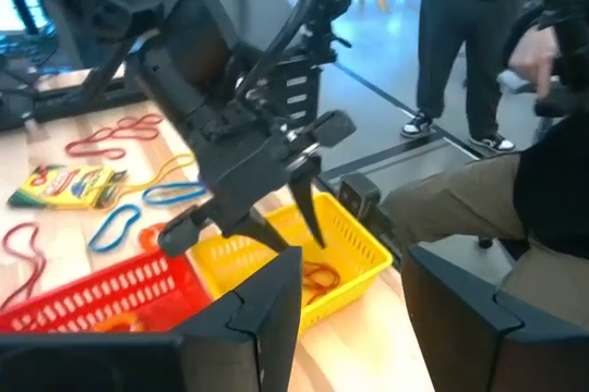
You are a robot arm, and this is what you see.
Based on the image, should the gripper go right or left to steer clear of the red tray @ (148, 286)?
Right
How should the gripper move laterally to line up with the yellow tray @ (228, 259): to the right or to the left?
Left
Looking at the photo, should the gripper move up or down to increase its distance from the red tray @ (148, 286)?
Up
